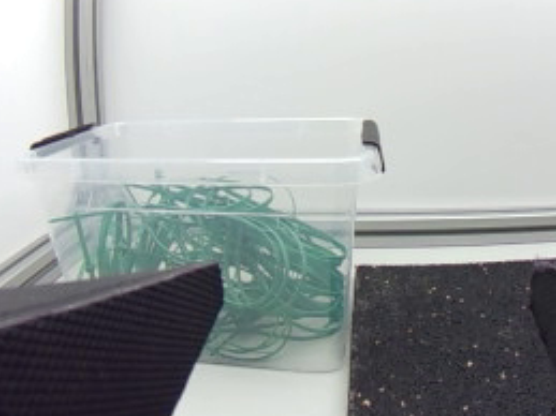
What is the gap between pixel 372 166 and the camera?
0.995ft

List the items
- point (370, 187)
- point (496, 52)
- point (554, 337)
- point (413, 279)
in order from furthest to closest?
point (370, 187) > point (496, 52) > point (413, 279) > point (554, 337)

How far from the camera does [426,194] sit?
2.048 feet

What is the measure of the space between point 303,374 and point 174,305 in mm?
296

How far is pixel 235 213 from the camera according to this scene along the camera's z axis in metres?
0.32

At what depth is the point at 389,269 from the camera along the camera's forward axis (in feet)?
1.68

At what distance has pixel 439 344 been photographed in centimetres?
37.0

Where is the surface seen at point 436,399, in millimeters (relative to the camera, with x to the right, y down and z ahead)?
(103, 136, 307)

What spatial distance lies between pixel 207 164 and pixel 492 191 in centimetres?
44.5

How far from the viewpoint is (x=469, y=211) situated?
1.969 ft

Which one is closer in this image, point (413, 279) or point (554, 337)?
point (554, 337)

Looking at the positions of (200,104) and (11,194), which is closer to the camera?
(11,194)

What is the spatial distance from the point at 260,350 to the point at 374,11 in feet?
1.40

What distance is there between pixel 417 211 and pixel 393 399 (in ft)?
1.15

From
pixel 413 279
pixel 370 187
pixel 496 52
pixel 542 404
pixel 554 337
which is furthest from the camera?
pixel 370 187

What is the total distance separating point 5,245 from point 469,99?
595mm

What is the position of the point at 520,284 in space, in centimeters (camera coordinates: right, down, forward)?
(23.9, 8.3, 44.2)

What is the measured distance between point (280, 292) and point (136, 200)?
12.0 centimetres

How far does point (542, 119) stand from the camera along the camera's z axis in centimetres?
56.4

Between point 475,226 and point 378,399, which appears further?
point 475,226

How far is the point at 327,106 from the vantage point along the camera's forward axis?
61.2 centimetres

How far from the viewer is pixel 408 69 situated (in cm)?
57.8

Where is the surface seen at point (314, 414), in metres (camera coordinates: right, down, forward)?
(0.020, 0.147, 0.323)
